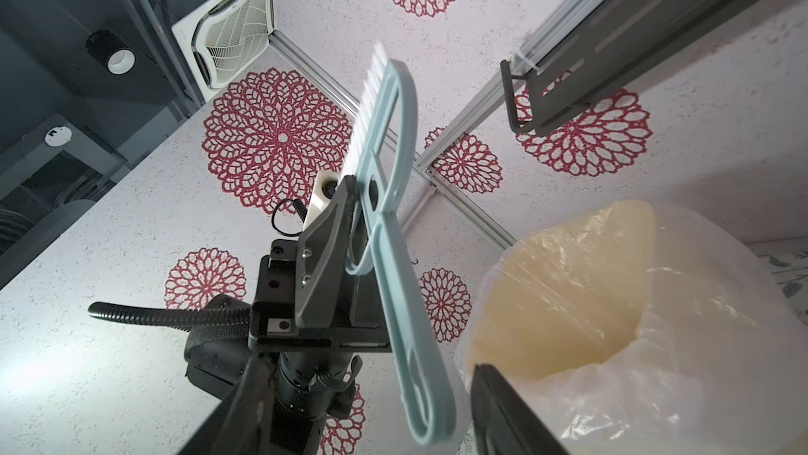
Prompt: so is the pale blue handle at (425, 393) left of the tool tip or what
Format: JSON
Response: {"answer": false}

